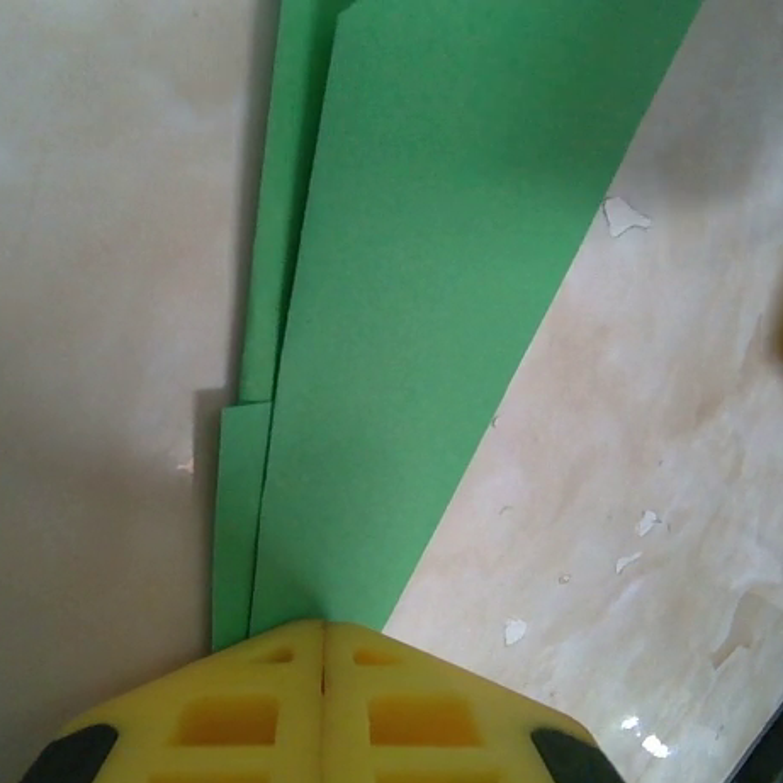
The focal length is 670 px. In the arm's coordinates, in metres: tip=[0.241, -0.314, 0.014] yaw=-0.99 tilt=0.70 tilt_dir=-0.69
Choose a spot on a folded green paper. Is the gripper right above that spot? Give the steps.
Folded green paper: at (447, 289)
Where the gripper would land: (314, 650)
Gap right in the picture ≈ 0.018 m
Gap up in the picture ≈ 0.051 m
Picture right, in the arm's axes = (cos(yaw), sin(yaw)) = (cos(-0.99), sin(-0.99)) = (0.549, -0.836)
Picture up, in the arm's axes = (-sin(yaw), cos(yaw)) = (0.836, 0.549)
Move = gap right · picture right + gap up · picture up = 0.018 · (0.549, -0.836) + 0.051 · (0.836, 0.549) = (0.053, 0.013) m
New position = tip + move = (0.241, -0.314) + (0.053, 0.013) = (0.294, -0.301) m
Length of the move = √(0.053² + 0.013²) = 0.055 m
Lined up (within 0.02 m)? 0.055 ≥ 0.02, so no
